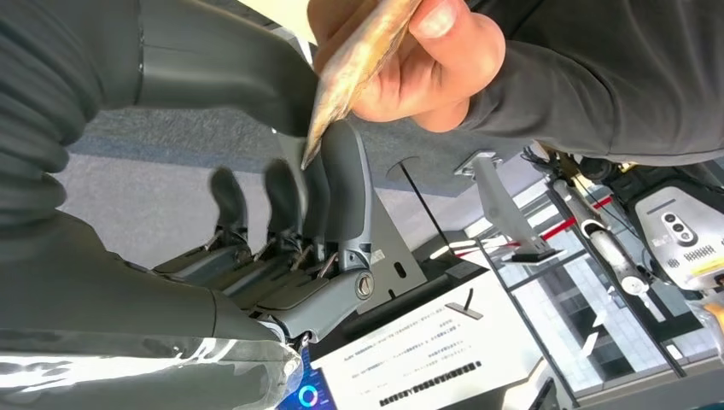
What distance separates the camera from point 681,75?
32.6 cm

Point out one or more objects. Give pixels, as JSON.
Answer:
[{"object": "card", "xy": [359, 69]}]

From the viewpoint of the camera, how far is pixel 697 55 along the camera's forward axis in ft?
1.054

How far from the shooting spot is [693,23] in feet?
1.051

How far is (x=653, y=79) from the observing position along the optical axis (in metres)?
0.330

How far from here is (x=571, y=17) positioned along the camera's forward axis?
14.51 inches

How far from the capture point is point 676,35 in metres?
0.324
